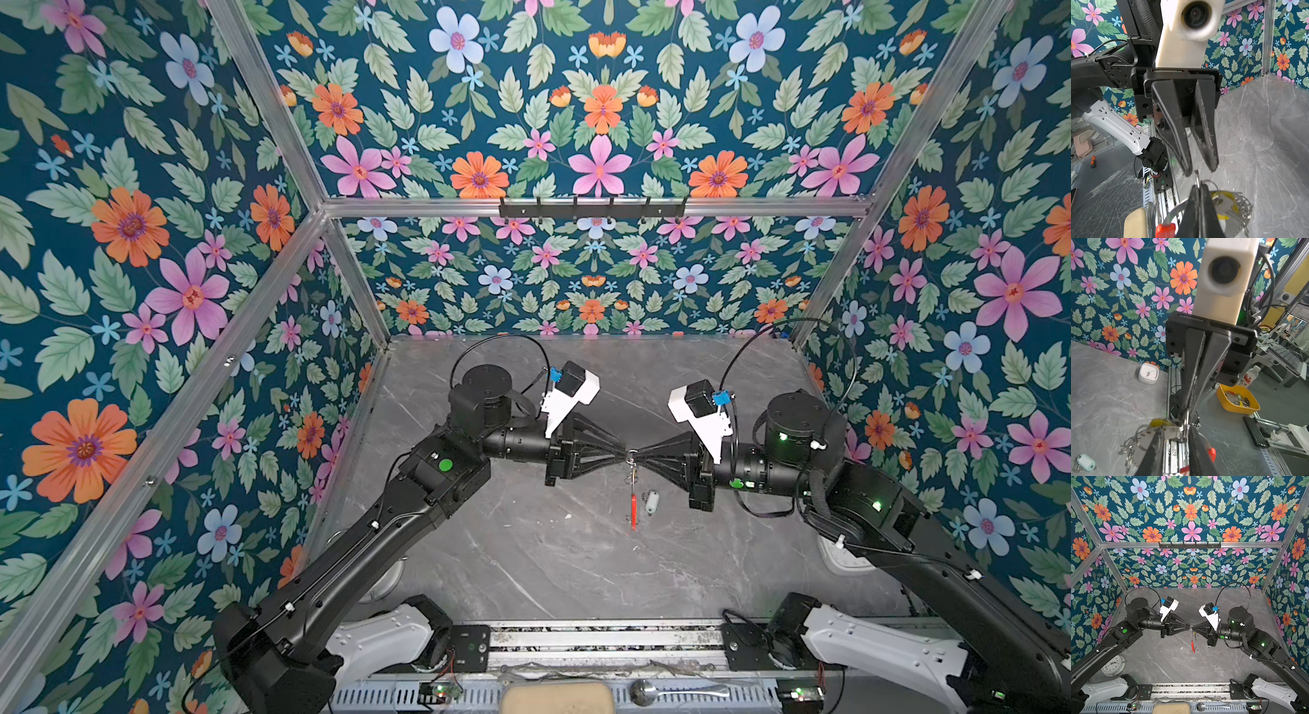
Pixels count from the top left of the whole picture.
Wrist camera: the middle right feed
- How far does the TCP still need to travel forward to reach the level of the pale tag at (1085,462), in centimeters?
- 13.5 cm ahead.
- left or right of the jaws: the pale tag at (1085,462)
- The answer is left.
